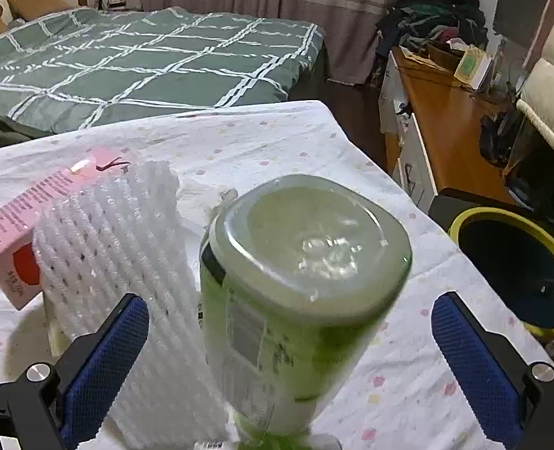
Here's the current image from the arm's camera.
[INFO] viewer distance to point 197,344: 0.16 m
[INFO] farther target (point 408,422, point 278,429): Point 408,422
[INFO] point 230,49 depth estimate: 1.37 m
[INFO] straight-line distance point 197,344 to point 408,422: 0.14 m
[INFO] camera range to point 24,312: 0.21 m
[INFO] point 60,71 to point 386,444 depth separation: 0.93 m
